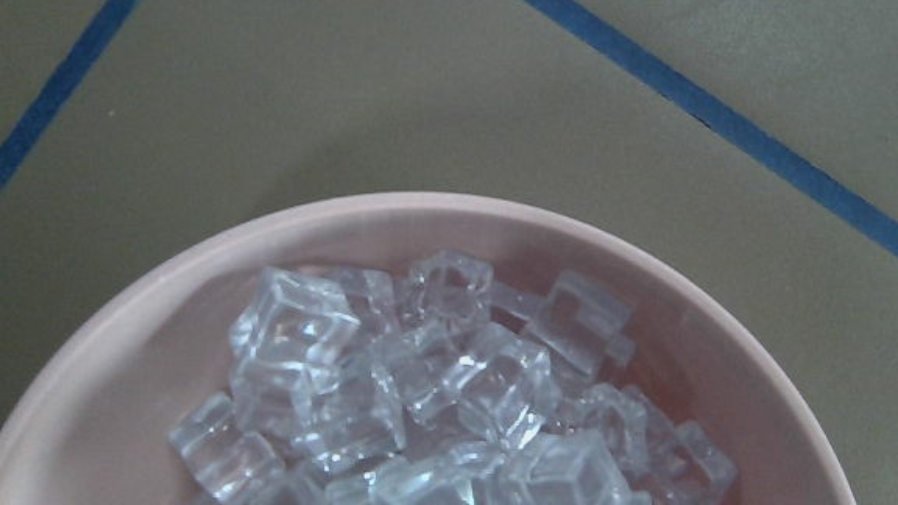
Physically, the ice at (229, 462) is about 3.0 centimetres in length.
